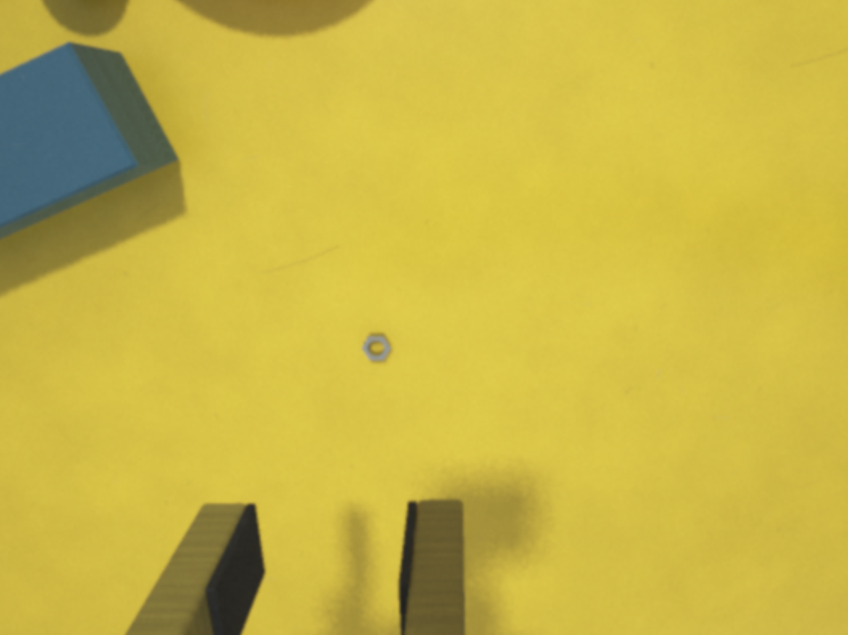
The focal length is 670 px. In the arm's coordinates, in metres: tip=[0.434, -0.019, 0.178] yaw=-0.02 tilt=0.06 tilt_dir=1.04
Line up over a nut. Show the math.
Nut: pixel (372, 352)
Spot straight below the gripper: (385, 332)
Gap right in the image ≈ -0.007 m
Gap up in the image ≈ -0.010 m
Image right, in the arm's axes = (cos(yaw), sin(yaw)) = (cos(-0.02), sin(-0.02)) = (1.000, -0.020)
Image up, in the arm's axes = (-sin(yaw), cos(yaw)) = (0.020, 1.000)
Move = gap right × image right + gap up × image up = -0.007 × (1.000, -0.020) + (-0.010) × (0.020, 1.000) = (-0.007, -0.010) m
Target = tip + move = (0.434, -0.019) + (-0.007, -0.010) = (0.427, -0.029) m
Length of the move = √((-0.007)² + (-0.010)²) = 0.012 m
Lined up to begin with (within 0.02 m)? 0.012 < 0.02, so yes
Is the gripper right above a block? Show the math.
Block: pixel (50, 140)
Spot straight below the gripper: (385, 332)
Gap right in the image ≈ -0.125 m
Gap up in the image ≈ 0.100 m
Image right, in the arm's axes = (cos(yaw), sin(yaw)) = (cos(-0.02), sin(-0.02)) = (1.000, -0.020)
Image up, in the arm's axes = (-sin(yaw), cos(yaw)) = (0.020, 1.000)
Move = gap right × image right + gap up × image up = -0.125 × (1.000, -0.020) + 0.100 × (0.020, 1.000) = (-0.123, 0.103) m
Target = tip + move = (0.434, -0.019) + (-0.123, 0.103) = (0.311, 0.084) m
Length of the move = √((-0.123)² + 0.103²) = 0.160 m
Lined up (within 0.02 m)? 0.160 ≥ 0.02, so no
